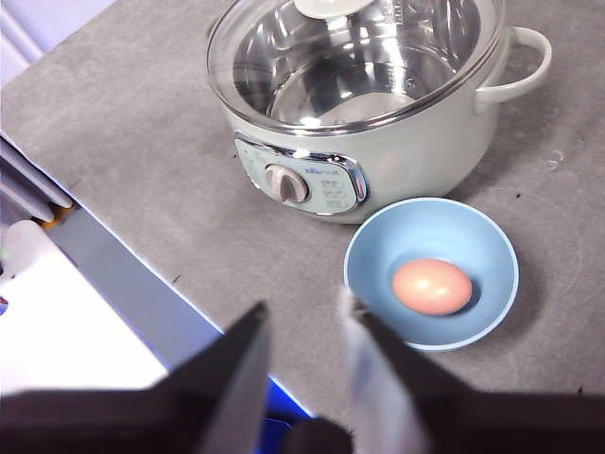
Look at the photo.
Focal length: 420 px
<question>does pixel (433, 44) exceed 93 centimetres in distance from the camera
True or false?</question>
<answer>false</answer>
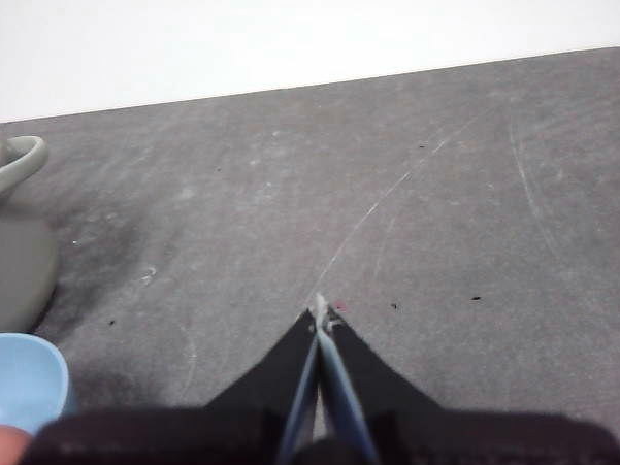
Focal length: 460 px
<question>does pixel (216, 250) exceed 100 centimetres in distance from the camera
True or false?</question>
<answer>false</answer>
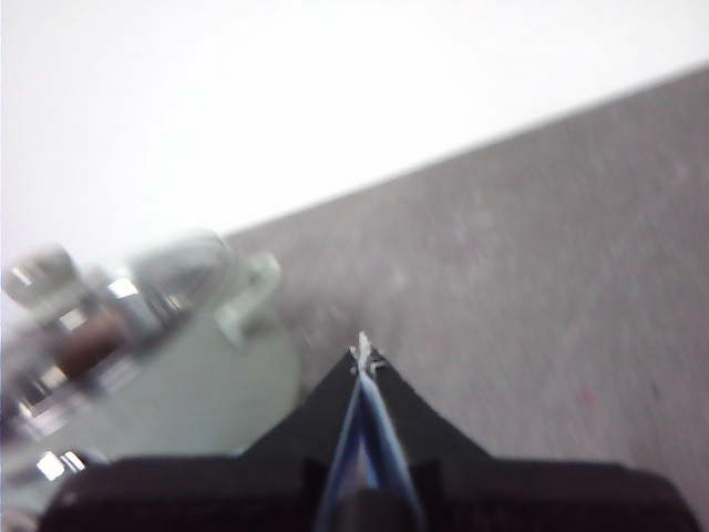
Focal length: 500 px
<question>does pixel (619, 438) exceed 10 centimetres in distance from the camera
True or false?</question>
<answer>true</answer>
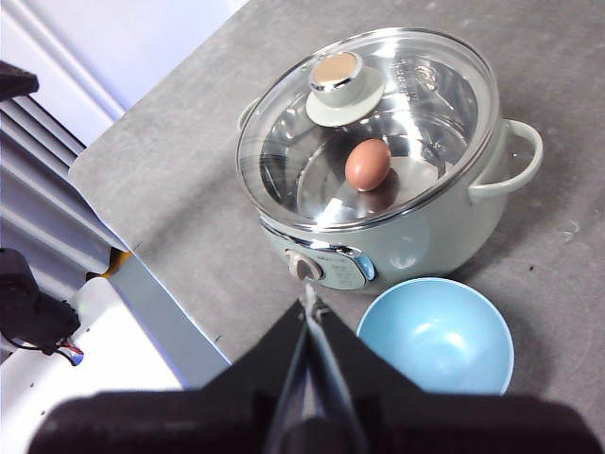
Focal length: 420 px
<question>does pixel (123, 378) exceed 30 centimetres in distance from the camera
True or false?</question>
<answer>true</answer>
